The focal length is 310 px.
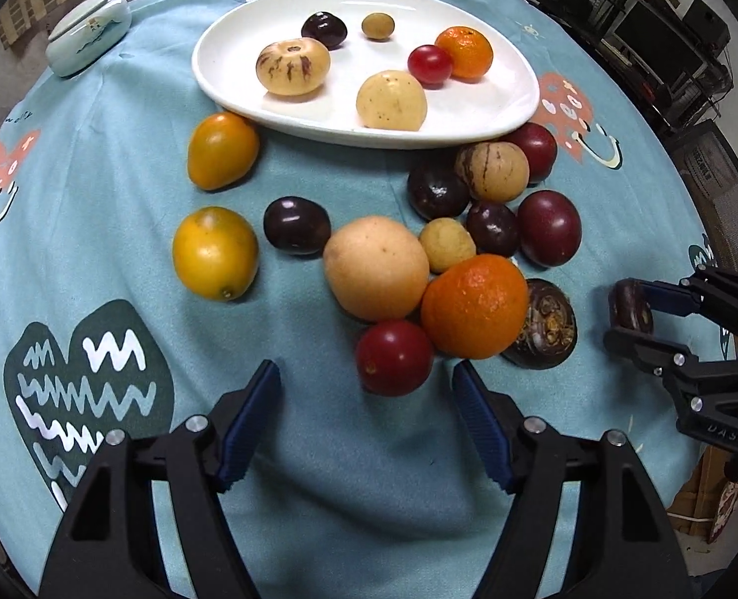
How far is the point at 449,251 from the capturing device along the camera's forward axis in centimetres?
12.9

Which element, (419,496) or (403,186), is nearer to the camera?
(419,496)

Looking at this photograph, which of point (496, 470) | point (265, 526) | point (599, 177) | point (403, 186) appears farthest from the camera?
point (599, 177)

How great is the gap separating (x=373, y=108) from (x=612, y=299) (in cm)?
16.6

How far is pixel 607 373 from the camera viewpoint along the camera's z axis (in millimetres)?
143

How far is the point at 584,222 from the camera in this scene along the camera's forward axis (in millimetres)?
171

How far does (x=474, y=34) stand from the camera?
149 millimetres

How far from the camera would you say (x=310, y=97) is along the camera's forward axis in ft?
0.513

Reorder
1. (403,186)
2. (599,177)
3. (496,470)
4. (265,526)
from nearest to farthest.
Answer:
(496,470) → (265,526) → (403,186) → (599,177)

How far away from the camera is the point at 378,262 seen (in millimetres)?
113

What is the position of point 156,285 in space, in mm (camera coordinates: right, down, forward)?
(-103, -6, 122)

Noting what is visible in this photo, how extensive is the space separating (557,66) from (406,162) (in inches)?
11.40

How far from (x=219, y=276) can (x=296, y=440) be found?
7.3 cm

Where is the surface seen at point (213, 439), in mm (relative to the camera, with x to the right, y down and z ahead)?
(-43, 39, 70)

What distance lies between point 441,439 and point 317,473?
5.5cm

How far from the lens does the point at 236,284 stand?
111 mm

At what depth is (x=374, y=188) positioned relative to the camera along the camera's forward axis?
154 mm

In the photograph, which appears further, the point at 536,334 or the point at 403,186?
the point at 403,186

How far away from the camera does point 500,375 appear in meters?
0.135

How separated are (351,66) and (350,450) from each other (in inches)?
9.28

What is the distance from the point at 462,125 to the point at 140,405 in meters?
0.237

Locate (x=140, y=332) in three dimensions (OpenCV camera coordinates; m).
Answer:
(-0.110, 0.018, 0.116)

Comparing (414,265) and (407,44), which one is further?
(407,44)
